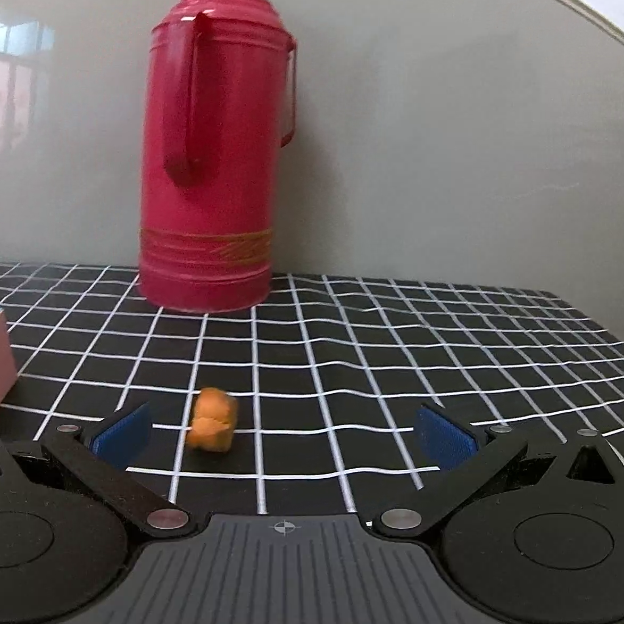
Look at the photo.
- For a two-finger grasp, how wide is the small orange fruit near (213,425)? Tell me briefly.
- Something like 0.025 m.
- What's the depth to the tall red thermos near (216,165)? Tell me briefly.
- 0.330 m.
